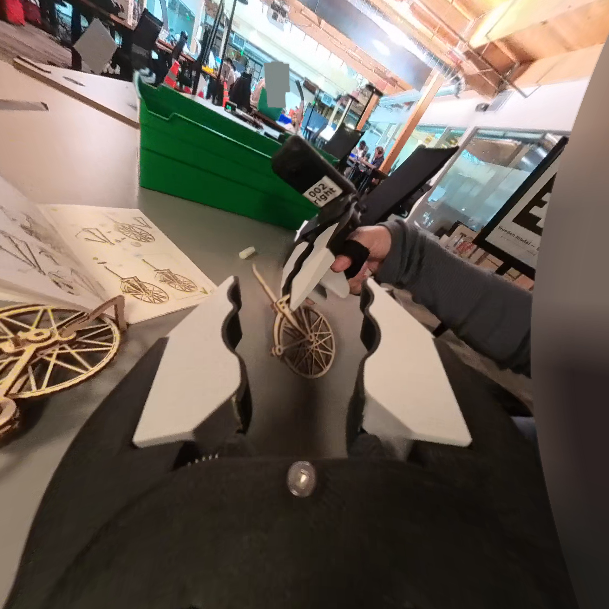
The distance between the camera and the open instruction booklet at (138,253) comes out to 24.3 centimetres.
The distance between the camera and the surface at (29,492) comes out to 10.6 centimetres.
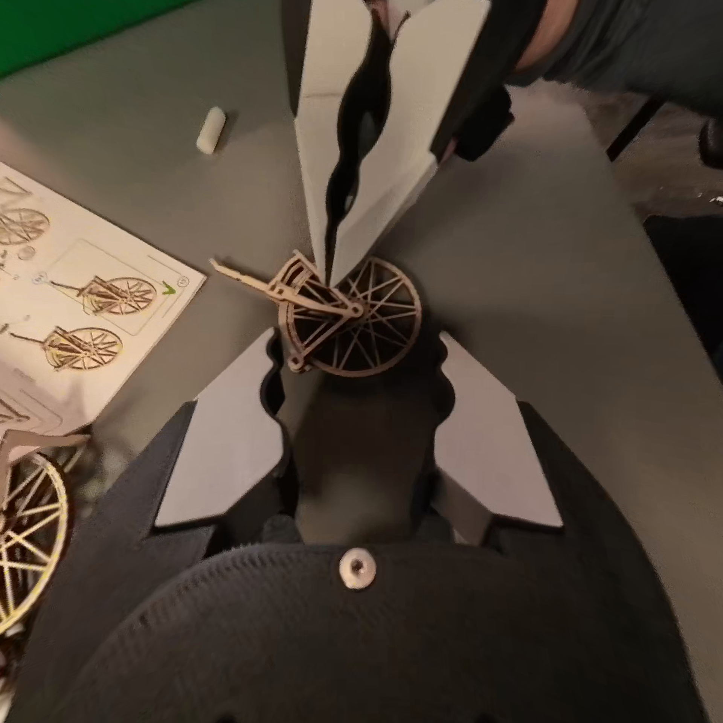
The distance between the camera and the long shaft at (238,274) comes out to 15.6 centimetres.
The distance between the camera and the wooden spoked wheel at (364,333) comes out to 15.3 centimetres.
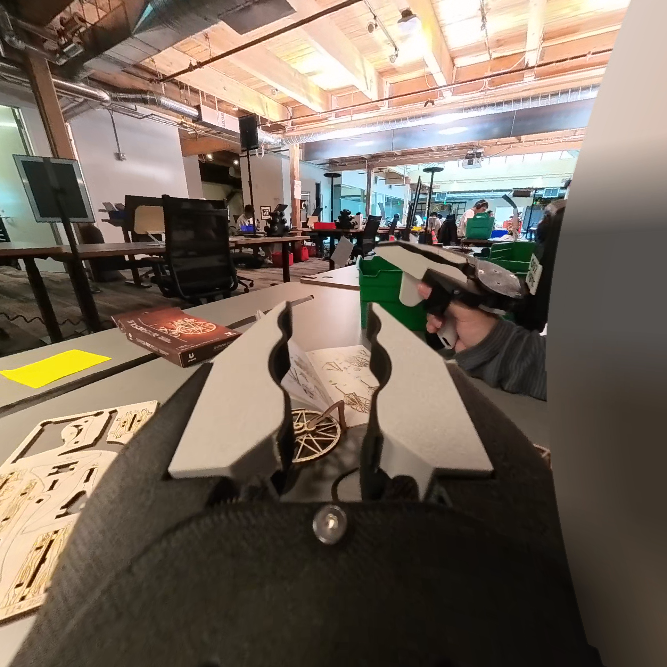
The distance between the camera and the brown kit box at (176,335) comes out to 39.4 centimetres.
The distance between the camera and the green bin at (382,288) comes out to 44.5 centimetres.
